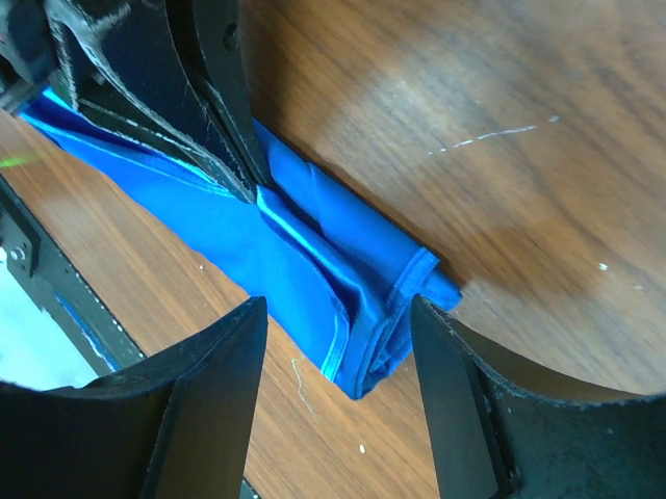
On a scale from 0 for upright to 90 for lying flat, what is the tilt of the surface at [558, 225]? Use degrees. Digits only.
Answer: 90
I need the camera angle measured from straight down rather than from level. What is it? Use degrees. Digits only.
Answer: 41
